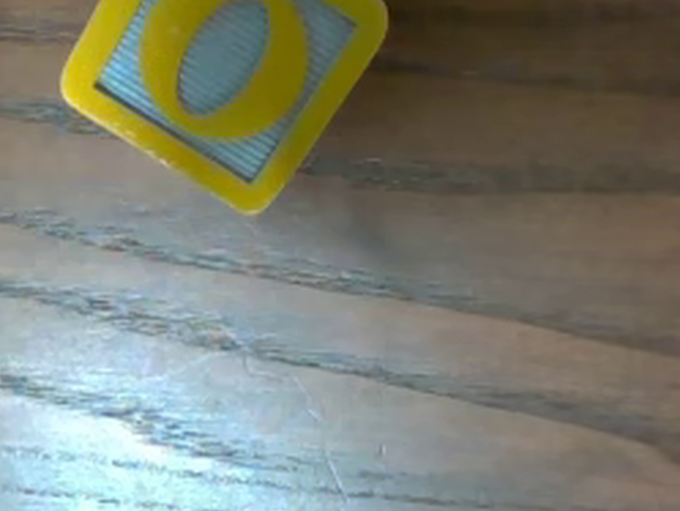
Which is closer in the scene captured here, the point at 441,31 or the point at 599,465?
the point at 441,31

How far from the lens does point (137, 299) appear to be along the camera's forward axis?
14.3cm

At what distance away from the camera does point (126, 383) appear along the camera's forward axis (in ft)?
0.48

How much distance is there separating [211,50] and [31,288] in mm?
61

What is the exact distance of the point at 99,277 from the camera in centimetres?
14.1

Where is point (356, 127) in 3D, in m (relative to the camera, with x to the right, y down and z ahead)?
(0.002, -0.019, 0.137)

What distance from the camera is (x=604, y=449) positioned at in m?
0.15

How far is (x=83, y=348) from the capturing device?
0.14 m

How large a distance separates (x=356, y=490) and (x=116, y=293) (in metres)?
0.05

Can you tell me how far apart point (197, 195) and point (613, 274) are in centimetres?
6.5

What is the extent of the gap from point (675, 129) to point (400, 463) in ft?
0.22

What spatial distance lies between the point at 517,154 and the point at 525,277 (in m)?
0.02

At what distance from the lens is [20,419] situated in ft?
0.49

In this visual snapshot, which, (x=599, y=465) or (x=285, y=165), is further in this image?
(x=599, y=465)

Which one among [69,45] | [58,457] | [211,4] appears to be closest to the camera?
[211,4]

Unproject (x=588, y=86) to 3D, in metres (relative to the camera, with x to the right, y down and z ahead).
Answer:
(0.034, -0.024, 0.137)

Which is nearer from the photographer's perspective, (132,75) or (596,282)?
(132,75)

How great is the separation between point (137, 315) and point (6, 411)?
3.1 cm

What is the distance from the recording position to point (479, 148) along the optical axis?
0.455ft

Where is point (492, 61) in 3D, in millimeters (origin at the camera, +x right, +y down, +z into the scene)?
(21, -28, 135)

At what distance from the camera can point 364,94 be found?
0.14 metres

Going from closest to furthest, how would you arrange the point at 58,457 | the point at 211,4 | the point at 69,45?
the point at 211,4, the point at 69,45, the point at 58,457

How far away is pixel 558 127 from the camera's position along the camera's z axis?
0.14 metres
